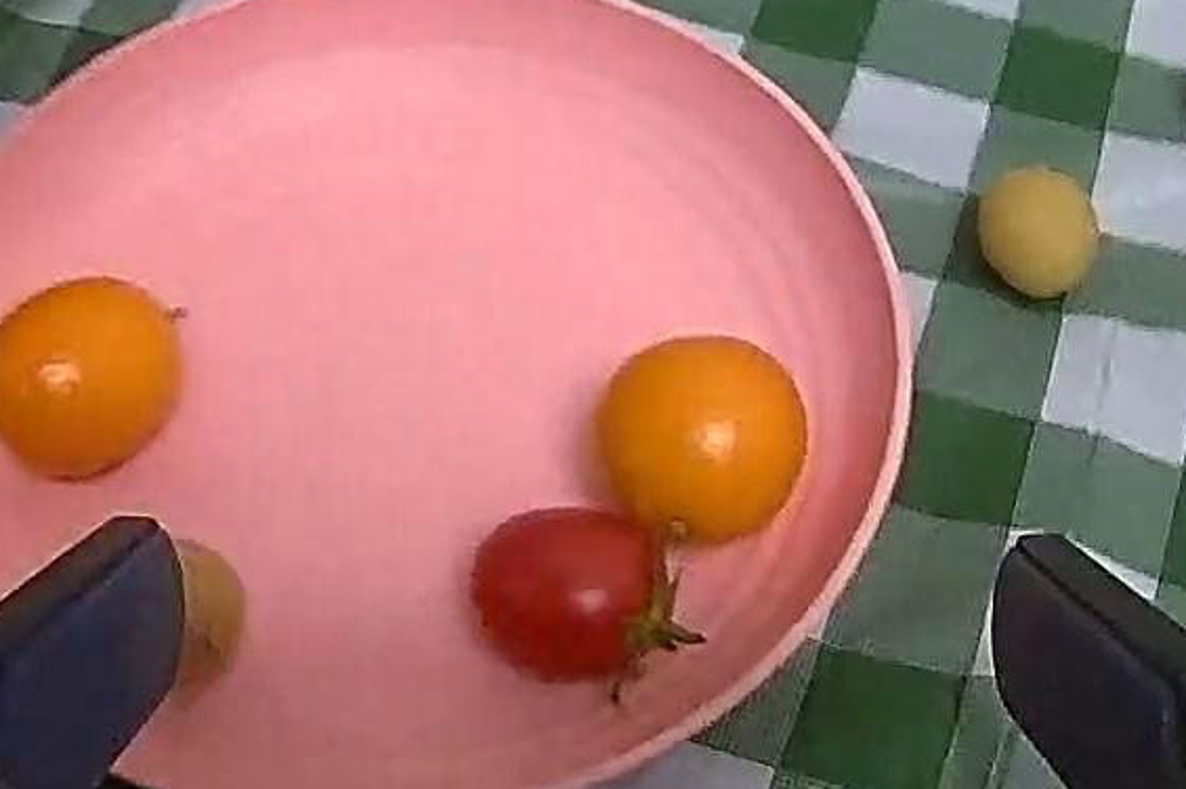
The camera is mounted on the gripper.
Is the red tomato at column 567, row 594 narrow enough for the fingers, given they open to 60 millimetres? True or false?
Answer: true
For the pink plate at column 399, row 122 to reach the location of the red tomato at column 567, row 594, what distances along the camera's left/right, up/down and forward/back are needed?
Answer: right: 39 millimetres, then down: 82 millimetres, then back: 90 millimetres
